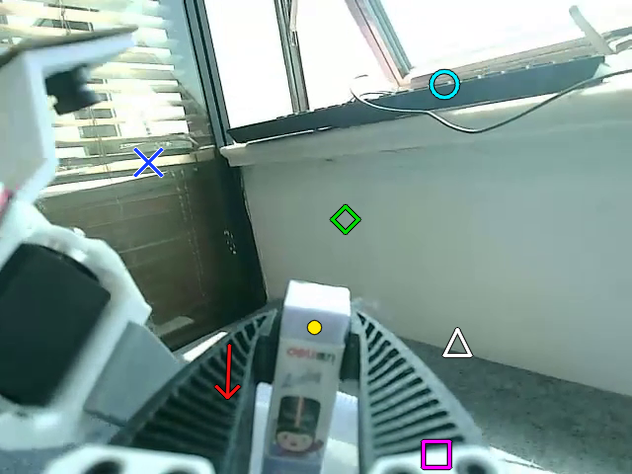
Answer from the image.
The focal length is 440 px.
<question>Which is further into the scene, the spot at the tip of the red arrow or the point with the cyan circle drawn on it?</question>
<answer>The point with the cyan circle drawn on it.</answer>
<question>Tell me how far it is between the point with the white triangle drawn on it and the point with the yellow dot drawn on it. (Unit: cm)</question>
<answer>44.3 cm.</answer>
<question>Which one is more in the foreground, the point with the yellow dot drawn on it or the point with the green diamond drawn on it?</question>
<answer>The point with the yellow dot drawn on it.</answer>
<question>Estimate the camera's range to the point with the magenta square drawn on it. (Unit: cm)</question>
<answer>7.7 cm.</answer>
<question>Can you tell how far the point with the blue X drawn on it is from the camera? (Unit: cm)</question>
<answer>63.4 cm.</answer>
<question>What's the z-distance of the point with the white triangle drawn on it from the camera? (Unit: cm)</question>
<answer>51.5 cm.</answer>
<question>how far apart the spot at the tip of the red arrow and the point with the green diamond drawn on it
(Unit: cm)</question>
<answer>49.4 cm.</answer>
